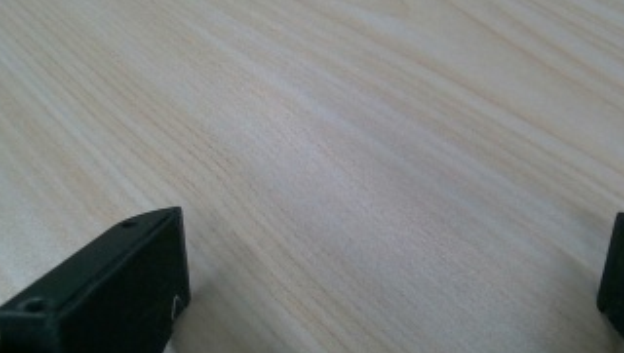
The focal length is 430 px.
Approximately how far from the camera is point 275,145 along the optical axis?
11.8 centimetres

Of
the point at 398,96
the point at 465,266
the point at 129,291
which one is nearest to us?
the point at 129,291

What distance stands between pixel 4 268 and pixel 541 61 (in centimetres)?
15.7

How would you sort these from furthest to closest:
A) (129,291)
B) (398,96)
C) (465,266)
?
(398,96) > (465,266) > (129,291)

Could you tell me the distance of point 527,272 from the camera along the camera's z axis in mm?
95

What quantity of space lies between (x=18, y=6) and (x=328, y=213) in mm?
133

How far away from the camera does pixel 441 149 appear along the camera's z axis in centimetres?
11.3

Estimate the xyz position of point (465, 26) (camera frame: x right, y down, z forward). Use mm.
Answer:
(50, -49, 135)

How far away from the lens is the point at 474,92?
12.2cm

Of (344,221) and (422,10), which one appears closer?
(344,221)

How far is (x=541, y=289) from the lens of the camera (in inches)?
3.66

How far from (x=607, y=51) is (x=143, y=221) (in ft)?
0.457

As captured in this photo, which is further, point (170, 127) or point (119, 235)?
point (170, 127)

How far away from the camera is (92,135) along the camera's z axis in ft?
0.411

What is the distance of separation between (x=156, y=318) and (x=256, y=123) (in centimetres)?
6.2

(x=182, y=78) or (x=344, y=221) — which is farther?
(x=182, y=78)

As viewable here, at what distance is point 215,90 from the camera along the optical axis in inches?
5.08

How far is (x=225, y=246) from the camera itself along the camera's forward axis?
4.15 inches

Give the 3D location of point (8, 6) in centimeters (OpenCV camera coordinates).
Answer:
(-10.3, -5.8, 15.6)

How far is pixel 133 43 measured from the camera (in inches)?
5.57

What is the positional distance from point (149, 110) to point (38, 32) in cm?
5.4

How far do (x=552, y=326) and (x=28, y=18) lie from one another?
0.182 m

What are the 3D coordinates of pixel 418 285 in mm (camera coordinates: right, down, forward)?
(25, 25, 96)
